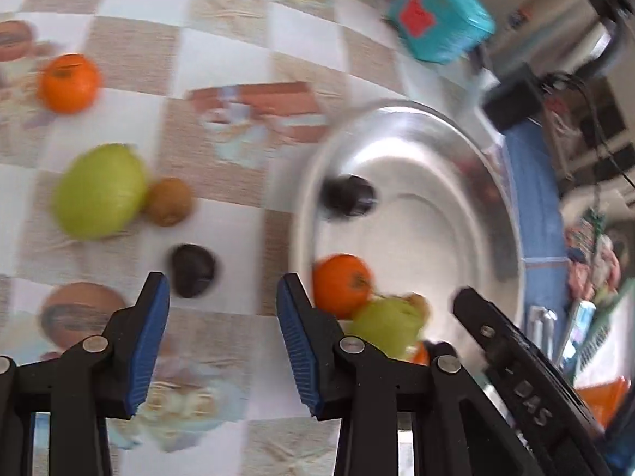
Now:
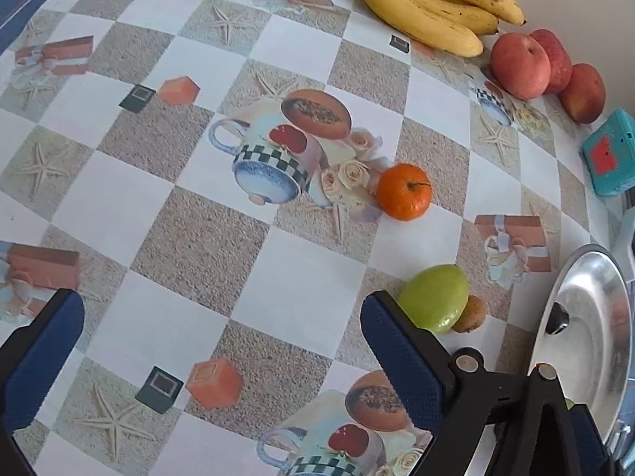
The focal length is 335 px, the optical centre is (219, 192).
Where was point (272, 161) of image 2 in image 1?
out of view
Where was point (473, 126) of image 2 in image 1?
[193, 4]
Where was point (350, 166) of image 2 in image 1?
[25, 78]
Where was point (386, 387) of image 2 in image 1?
[87, 305]
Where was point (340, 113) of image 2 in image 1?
[26, 33]
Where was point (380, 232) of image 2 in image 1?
[54, 134]
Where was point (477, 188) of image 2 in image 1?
[192, 64]
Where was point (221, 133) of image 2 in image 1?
out of view
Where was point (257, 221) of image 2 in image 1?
out of view
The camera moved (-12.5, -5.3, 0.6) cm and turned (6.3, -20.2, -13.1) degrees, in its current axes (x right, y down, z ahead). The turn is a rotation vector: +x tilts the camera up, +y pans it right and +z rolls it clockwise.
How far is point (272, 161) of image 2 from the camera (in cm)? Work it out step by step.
In image 1: out of view, so can't triangulate
Depth by eye ~ 21.6 cm
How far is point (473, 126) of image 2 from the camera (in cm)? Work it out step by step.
In image 1: (193, 4)
Lens distortion: too large to triangulate
Depth by eye ~ 22.1 cm
